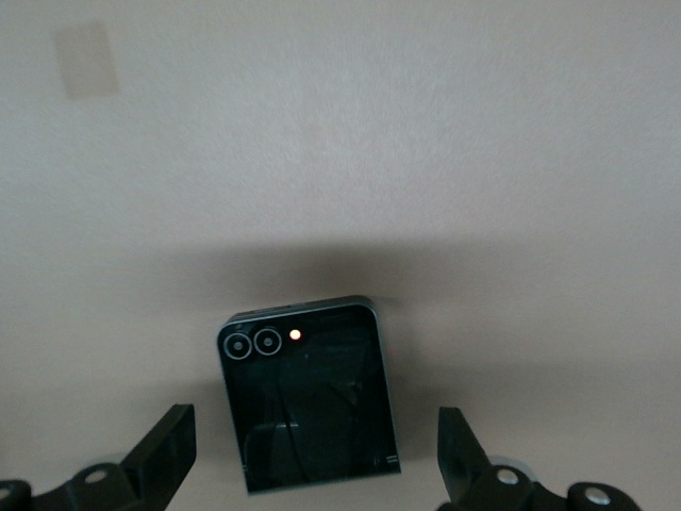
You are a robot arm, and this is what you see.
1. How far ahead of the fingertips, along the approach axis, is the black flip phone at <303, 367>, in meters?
Close to 0.008 meters.
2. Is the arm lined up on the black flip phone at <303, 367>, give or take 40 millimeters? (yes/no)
Yes
